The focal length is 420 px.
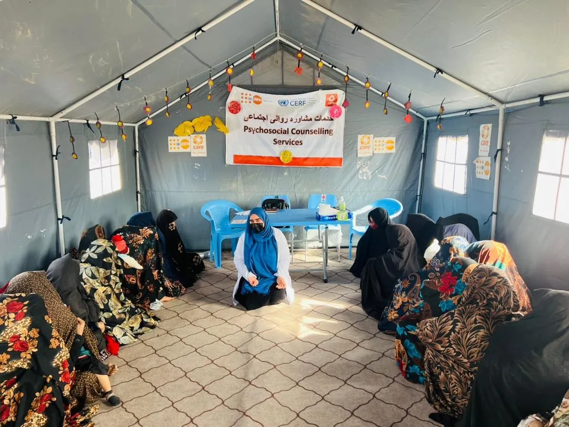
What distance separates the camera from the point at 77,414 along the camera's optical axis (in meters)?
2.38

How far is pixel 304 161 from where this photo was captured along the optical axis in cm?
548

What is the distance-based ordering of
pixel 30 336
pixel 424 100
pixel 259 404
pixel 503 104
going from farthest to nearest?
pixel 424 100 > pixel 503 104 > pixel 259 404 > pixel 30 336

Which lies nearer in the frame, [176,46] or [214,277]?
[176,46]

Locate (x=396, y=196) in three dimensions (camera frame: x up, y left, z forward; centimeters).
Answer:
(22, -151, 568)

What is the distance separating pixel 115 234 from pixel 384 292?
2363 mm

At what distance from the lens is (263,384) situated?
8.93 ft

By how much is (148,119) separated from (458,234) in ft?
11.6

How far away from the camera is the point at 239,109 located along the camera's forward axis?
17.4 ft

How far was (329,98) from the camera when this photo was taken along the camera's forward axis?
17.4ft

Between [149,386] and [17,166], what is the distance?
1.80 meters

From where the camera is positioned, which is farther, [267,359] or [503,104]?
[503,104]

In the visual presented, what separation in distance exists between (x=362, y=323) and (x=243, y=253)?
4.09ft

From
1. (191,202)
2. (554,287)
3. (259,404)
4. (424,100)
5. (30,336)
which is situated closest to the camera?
(30,336)

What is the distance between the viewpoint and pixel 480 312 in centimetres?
201

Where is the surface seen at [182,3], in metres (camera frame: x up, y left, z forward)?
(1.31, 0.64, 2.64)

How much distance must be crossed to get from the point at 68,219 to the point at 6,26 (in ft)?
6.47

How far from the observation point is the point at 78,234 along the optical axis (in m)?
3.91

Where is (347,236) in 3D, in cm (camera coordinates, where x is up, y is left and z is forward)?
(-33, -87, 584)

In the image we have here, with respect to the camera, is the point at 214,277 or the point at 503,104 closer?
the point at 503,104

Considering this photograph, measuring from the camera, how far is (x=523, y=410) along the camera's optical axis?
1643mm

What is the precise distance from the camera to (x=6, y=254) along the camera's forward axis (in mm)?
2818

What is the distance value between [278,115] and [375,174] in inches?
58.7
